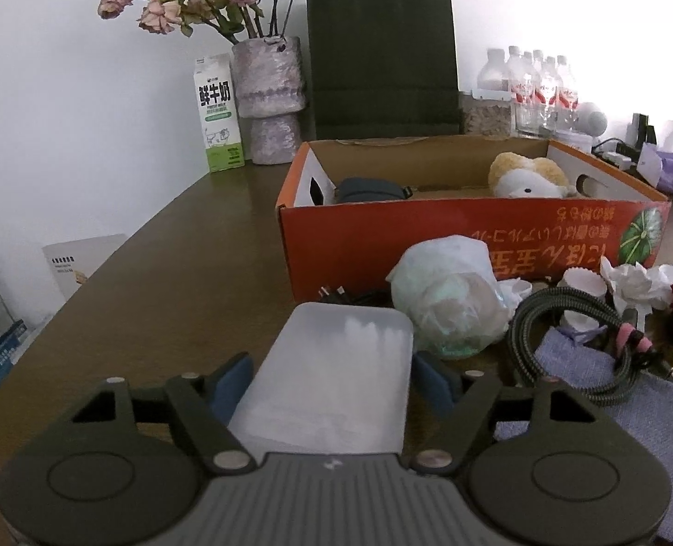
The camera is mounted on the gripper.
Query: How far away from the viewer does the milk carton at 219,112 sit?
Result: 57.9 centimetres
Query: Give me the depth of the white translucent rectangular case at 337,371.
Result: 12.7 centimetres
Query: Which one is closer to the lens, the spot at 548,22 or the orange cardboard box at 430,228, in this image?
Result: the orange cardboard box at 430,228
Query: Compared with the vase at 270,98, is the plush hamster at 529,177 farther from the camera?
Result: no
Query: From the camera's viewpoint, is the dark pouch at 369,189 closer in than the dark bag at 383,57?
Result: yes
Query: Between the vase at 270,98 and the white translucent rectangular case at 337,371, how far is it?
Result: 55.2 centimetres
